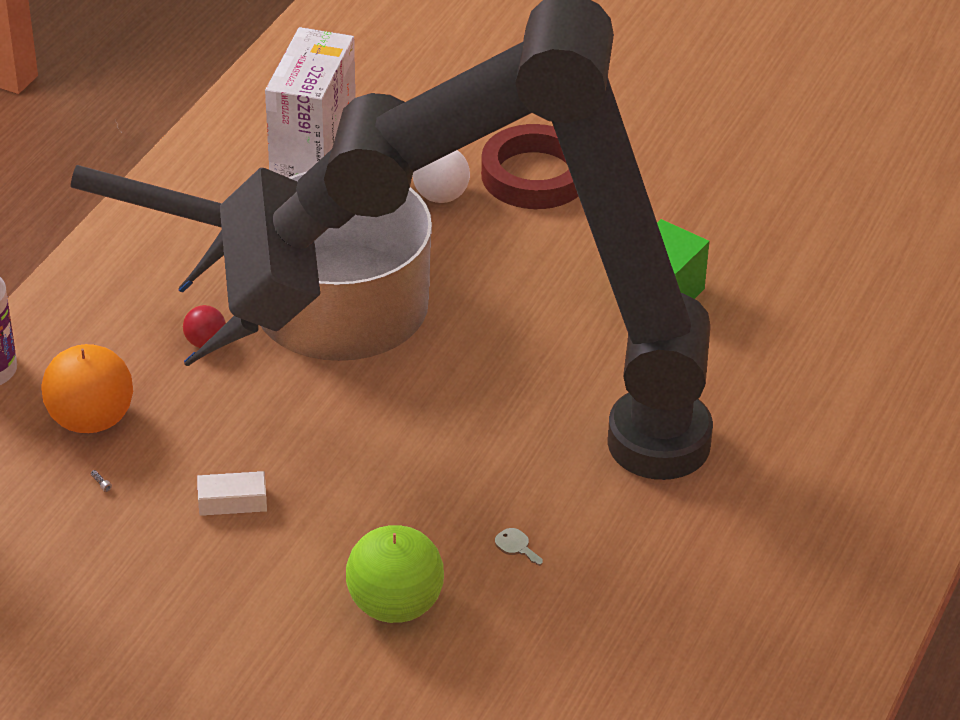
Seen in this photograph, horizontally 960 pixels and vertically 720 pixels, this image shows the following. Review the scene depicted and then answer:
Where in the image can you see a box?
(308, 99)

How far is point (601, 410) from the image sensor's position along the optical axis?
2.234 metres

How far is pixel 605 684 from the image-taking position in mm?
1997

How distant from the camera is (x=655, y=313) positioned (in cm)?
206.3

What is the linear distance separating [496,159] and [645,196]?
0.474 metres

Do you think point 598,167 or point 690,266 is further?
point 690,266

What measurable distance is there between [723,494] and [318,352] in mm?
399

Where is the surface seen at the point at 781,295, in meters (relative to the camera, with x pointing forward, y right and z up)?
(2.355, 0.287, 0.061)

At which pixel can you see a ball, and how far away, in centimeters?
(443,178), 241.1 centimeters

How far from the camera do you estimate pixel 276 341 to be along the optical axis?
90.29 inches

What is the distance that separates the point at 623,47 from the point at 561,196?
282 millimetres

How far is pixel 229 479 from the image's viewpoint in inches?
83.90

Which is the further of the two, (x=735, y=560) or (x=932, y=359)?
(x=932, y=359)

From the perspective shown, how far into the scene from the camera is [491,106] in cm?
193.9

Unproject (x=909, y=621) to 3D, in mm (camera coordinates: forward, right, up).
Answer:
(2052, 357, -217)

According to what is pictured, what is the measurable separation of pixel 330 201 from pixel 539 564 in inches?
13.97

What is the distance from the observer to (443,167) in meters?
2.411

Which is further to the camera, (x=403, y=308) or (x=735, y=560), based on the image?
(x=403, y=308)

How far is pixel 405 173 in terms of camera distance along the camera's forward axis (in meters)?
1.979
